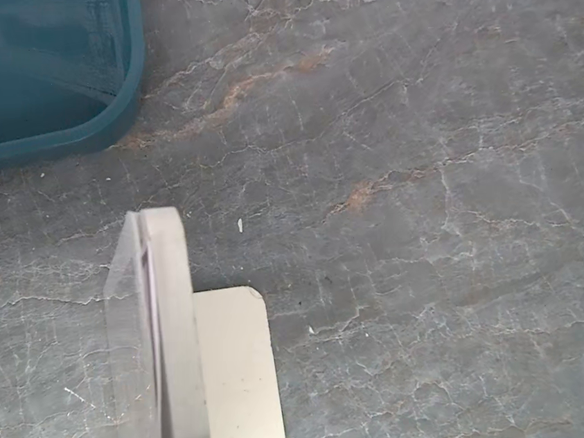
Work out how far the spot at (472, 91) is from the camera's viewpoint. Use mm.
364
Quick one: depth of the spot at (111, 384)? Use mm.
290
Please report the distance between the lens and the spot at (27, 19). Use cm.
32.0
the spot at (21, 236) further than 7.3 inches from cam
Yes.
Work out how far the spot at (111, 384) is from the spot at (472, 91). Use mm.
320
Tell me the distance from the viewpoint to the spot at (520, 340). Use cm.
33.4
